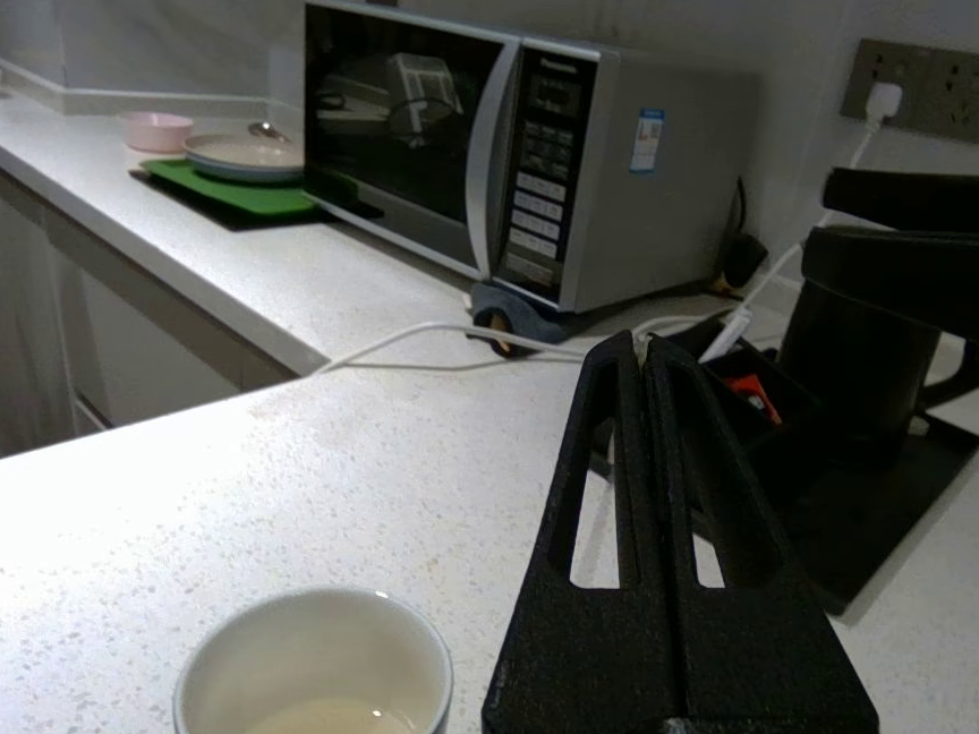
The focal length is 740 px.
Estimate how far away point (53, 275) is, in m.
1.173
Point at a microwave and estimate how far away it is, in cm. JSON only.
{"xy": [507, 173], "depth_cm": 76.2}
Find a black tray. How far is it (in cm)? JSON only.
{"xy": [914, 491], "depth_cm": 61.5}
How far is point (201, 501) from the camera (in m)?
0.470
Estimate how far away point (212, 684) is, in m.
0.263
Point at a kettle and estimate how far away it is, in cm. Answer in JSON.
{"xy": [857, 361], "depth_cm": 61.9}
